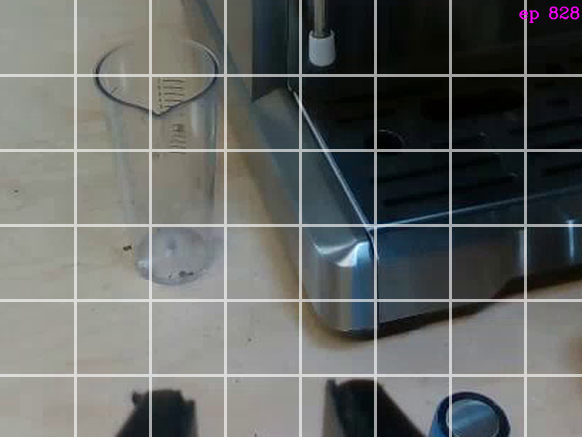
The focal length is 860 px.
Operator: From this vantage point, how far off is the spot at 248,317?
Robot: 41.6 cm
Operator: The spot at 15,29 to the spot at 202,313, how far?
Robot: 28.7 cm
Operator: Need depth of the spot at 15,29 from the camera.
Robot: 59.2 cm
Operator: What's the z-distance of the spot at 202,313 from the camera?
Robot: 41.8 cm
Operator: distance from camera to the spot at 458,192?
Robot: 40.3 cm
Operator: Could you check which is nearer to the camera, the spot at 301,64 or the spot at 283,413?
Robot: The spot at 283,413
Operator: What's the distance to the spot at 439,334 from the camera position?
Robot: 41.4 cm
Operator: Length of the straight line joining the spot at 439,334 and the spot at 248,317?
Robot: 9.1 cm
